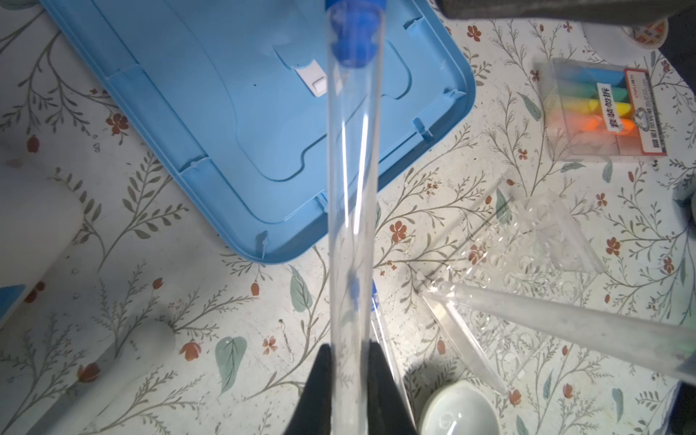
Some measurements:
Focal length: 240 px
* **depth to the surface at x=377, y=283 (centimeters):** 19.5
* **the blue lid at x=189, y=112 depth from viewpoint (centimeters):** 17.3
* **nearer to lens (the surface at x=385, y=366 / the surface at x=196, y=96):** surface at x=385, y=366
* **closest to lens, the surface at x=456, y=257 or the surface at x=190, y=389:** surface at x=190, y=389
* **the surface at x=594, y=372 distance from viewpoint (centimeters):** 22.8
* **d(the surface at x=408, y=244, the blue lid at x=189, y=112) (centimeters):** 18.9
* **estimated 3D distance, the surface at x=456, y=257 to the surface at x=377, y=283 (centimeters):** 7.5
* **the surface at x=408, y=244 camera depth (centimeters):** 20.4
